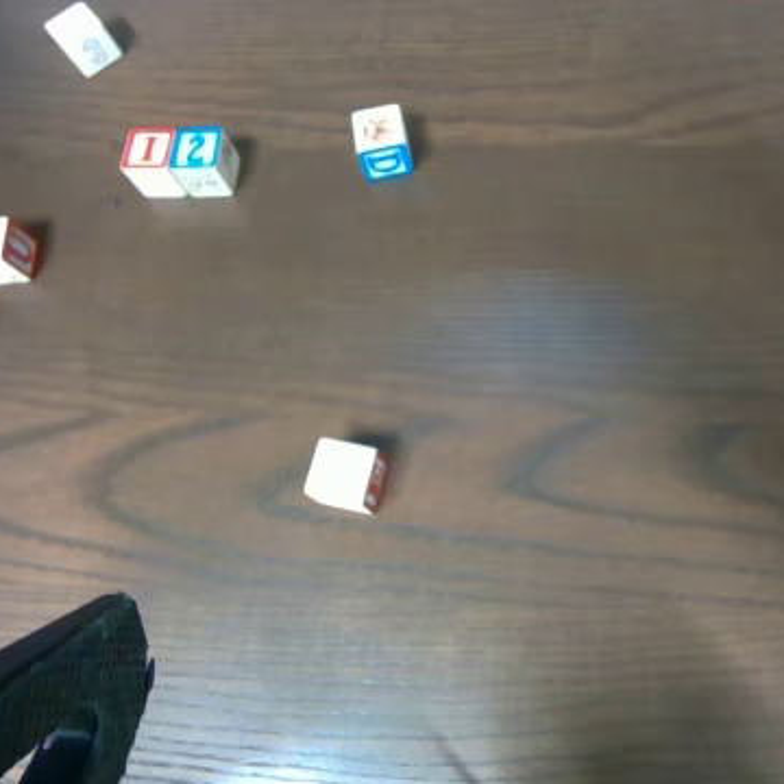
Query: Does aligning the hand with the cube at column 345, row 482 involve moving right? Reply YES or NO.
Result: NO.
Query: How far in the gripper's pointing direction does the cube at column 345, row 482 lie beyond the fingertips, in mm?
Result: 229 mm.
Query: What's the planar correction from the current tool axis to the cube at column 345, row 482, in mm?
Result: Left: 67 mm, down: 117 mm.
